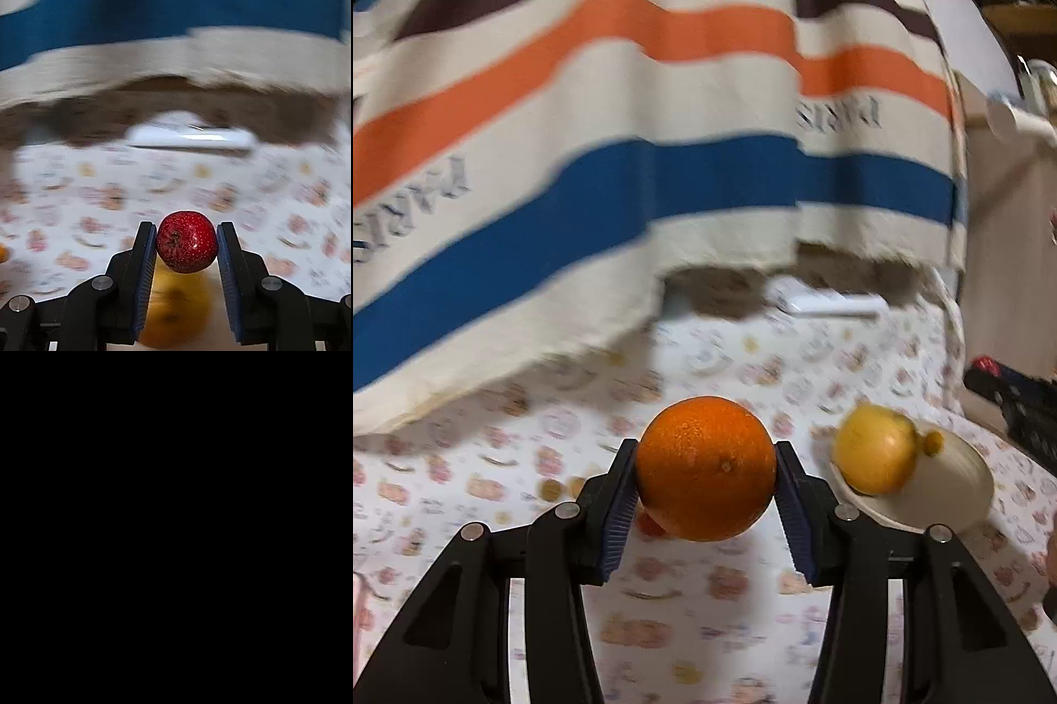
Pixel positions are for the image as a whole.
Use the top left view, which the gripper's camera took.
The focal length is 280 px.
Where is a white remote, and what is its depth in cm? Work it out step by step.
Position in the image: (191, 138)
Endpoints: (127, 134), (256, 140)
Size in pixels = sqrt((256 - 127)^2 + (140 - 134)^2) = 129 px
Physical size: about 14.1 cm
Distance from the camera = focal length * physical size / size in pixels = 280 * 14.1 / 129 = 30.6 cm
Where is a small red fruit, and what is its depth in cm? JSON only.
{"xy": [187, 247], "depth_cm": 11.0}
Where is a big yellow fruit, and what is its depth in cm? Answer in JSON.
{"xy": [173, 310], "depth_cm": 17.8}
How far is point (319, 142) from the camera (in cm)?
32.5
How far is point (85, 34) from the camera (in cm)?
22.6
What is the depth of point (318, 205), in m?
0.332
